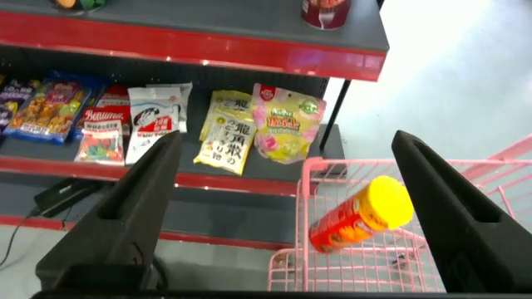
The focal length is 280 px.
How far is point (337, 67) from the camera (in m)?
0.386
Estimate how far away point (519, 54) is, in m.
2.027
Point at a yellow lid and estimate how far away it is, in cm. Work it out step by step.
Position in the image: (388, 198)
Edges: (378, 177), (402, 224)
Size in pixels = sqrt((402 - 378)^2 + (224 - 177)^2) = 53 px
Actual size ≈ 6.7 cm
Depth = focal length * actual size / size in pixels = 280 * 6.7 / 53 = 35.4 cm
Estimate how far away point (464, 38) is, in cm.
210.4
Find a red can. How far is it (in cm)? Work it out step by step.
Position in the image: (324, 12)
Edges: (302, 14), (347, 14)
Size in pixels = 347 - 302 = 45 px
Actual size ≈ 6.1 cm
Depth = focal length * actual size / size in pixels = 280 * 6.1 / 45 = 38.0 cm
